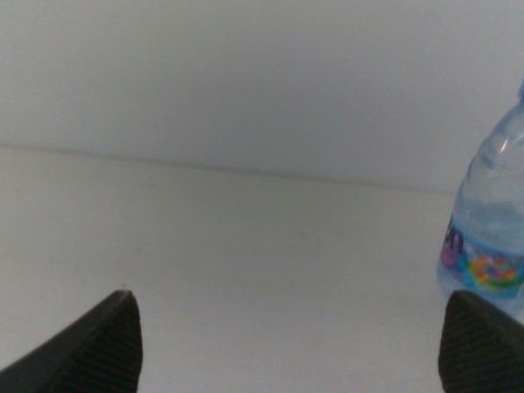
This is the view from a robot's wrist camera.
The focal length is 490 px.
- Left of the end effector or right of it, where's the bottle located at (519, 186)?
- Right
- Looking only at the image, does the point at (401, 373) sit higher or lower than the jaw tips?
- Lower
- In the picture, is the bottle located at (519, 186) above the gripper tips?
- Yes
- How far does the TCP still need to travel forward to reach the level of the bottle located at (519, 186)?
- 0.163 m
